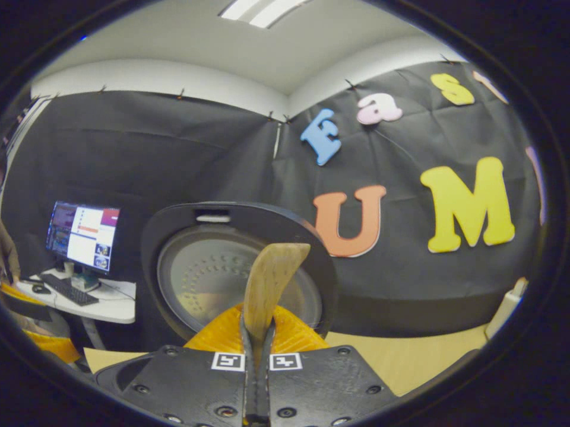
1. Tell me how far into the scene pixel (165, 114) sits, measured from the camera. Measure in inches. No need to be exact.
About 39 inches.
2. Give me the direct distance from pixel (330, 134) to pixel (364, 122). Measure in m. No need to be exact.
About 0.23 meters.
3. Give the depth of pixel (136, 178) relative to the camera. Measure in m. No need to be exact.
About 0.92 meters.
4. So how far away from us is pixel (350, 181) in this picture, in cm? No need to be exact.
About 84 centimeters.
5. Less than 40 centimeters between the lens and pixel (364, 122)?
No.
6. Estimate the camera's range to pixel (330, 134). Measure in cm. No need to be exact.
About 100 centimeters.
